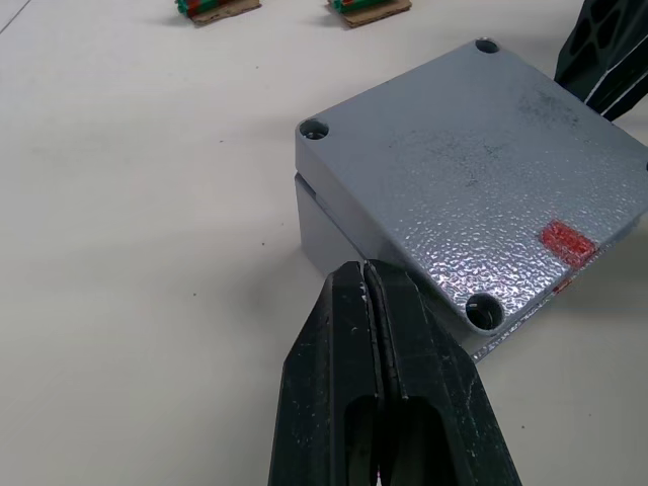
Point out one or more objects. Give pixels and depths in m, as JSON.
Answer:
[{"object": "lid", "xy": [476, 171], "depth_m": 0.102}]

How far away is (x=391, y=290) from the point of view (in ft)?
0.263

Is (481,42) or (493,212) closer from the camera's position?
(493,212)

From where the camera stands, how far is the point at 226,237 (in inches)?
5.82

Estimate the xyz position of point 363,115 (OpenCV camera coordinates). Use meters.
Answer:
(0.010, -0.035, 0.110)

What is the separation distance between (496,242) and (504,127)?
3.8 cm

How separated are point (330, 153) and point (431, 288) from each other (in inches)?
1.68

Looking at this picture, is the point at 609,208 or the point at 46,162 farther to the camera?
the point at 46,162

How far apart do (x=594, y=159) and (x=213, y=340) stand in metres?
0.123

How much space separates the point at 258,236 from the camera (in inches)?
5.84

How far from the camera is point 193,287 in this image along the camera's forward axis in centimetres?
13.7

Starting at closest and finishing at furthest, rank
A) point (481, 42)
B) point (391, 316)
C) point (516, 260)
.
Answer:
point (391, 316)
point (516, 260)
point (481, 42)

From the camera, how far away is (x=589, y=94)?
0.402ft

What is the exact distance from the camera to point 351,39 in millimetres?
218

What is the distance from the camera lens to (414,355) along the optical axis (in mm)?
62

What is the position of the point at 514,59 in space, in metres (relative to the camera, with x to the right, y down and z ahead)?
(0.059, -0.058, 0.125)

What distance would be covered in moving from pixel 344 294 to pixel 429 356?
0.022 m

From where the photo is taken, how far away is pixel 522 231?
0.095 metres
